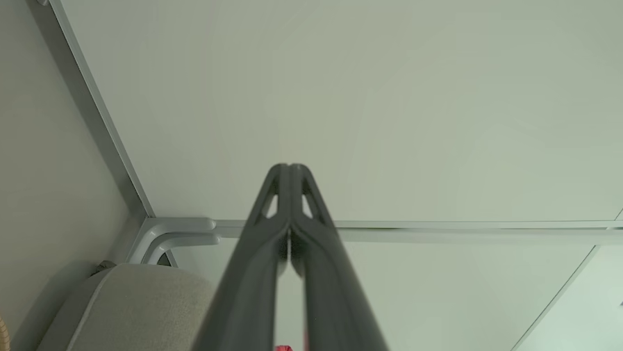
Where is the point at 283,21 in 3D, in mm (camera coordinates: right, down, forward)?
(-46, -254, 542)

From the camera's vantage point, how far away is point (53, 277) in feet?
1.996

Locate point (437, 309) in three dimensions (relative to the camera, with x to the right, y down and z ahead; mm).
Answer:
(405, 430, 1147)

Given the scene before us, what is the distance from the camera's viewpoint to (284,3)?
52.1 centimetres

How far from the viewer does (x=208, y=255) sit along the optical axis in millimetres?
974

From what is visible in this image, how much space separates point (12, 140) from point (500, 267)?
116.2 centimetres

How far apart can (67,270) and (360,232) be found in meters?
0.674

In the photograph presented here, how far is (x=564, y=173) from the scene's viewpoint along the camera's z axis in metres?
0.754

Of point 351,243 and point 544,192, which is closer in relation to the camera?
point 544,192

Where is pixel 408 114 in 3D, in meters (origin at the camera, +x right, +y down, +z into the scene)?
(0.186, -0.118, 0.661)

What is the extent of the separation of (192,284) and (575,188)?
0.839 metres

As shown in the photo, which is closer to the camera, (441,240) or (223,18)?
(223,18)

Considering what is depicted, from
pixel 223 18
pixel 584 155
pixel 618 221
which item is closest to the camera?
pixel 223 18

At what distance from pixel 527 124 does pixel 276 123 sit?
0.479m

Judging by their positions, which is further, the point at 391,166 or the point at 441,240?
the point at 441,240

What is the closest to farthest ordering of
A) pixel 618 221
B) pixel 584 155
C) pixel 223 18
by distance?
pixel 223 18 < pixel 584 155 < pixel 618 221

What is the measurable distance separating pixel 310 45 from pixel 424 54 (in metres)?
0.192

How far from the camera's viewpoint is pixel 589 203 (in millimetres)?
820

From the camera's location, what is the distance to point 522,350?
1.334 meters

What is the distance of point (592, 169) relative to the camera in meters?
0.745

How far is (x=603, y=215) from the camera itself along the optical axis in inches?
33.26

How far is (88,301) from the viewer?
1.880 feet

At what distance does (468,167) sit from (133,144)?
72.5 centimetres
